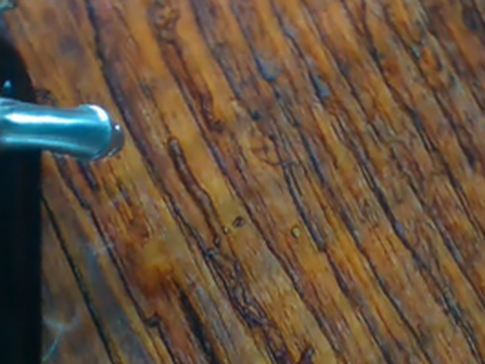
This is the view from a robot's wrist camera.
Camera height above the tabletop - 46.2 cm
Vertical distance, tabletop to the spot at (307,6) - 0.0 cm
